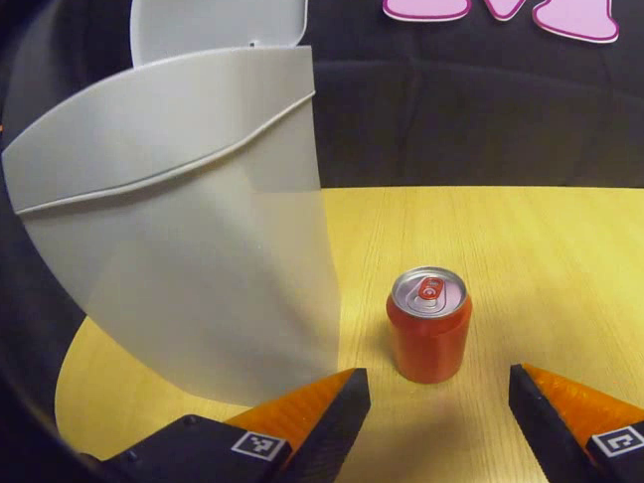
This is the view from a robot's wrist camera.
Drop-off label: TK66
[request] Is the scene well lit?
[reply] Yes, the scene is brightly lit and easy to make out.
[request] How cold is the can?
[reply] I can't tell its temperature from a photo.
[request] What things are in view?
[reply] A red can, a white plastic container with a lid, a wooden tabletop, a dark cloth backdrop with pink shapes on it, and the gripper's black and orange fingers.
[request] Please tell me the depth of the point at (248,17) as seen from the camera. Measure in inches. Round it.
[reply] 9 inches
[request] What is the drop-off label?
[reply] TK66
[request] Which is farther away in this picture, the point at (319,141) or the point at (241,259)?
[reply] the point at (319,141)
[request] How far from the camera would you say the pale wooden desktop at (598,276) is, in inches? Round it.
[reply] 12 inches
